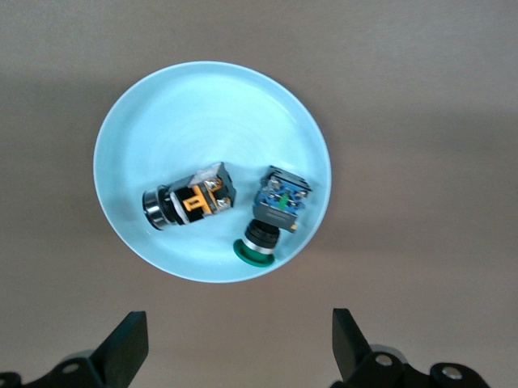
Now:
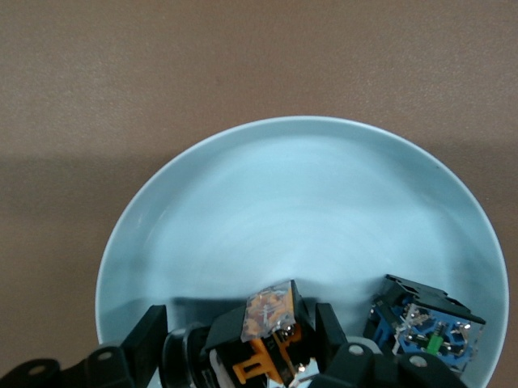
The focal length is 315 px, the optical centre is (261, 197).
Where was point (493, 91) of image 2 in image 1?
[340, 59]
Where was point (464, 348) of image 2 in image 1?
[299, 204]
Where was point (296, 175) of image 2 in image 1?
[218, 98]
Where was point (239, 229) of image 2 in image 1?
[183, 129]
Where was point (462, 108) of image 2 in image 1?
[322, 67]
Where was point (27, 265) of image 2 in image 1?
[46, 139]
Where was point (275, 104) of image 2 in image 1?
[208, 51]
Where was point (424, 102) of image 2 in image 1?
[299, 60]
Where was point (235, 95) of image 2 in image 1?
[183, 42]
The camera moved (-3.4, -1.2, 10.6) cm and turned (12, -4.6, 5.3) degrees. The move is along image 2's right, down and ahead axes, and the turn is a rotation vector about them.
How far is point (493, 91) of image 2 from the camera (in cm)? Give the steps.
Same point in image 1: (340, 59)
Lens distortion: small
Without the rotation = (340, 59) rotated by (-12, 4.6, -5.3) degrees = (351, 123)
Parallax in x = 351 − 493 = -142 px
Pixels from centre = 351 − 261 = 90 px
Depth = (focal length × move right − pixels from centre × move ahead) / parallax = (315 × (-3.4) − 90 × 10.6) / (-142) = (-1071 − 954) / (-142) = -2025 / (-142) = 14.3 cm
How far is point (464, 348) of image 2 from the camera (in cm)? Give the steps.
Same point in image 1: (299, 204)
Lens distortion: small
Without the rotation = (299, 204) rotated by (-12, 4.6, -5.3) degrees = (330, 267)
Parallax in x = 330 − 464 = -134 px
Pixels from centre = 330 − 261 = 69 px
Depth = (focal length × move right − pixels from centre × move ahead) / parallax = (315 × (-3.4) − 69 × 10.6) / (-134) = (-1071 − 731.4) / (-134) = -1802.4 / (-134) = 13.5 cm
